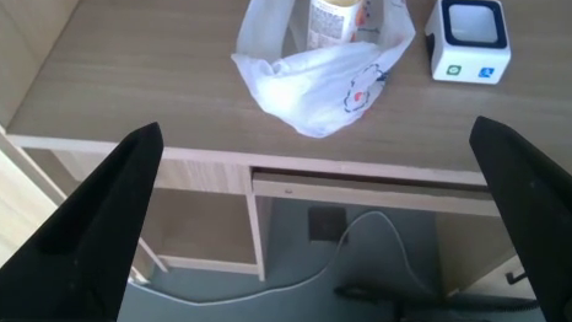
Query: Could you estimate how far pixel 286,236 is from the camera? Tell me briefly.
Result: Approximately 1.216 meters.
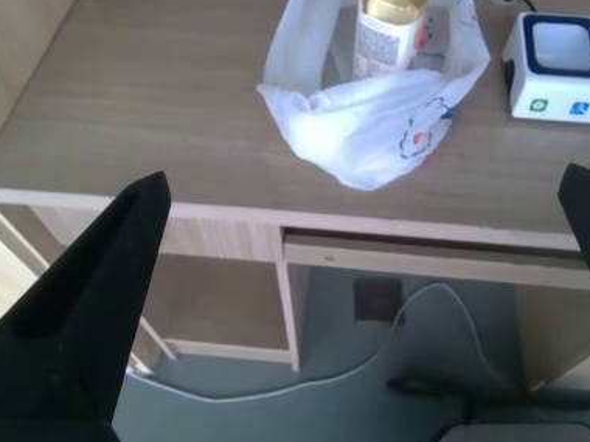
Query: Could you estimate how far pixel 174,281 is from the camera? Tell me briefly.
Result: Approximately 1.149 meters.
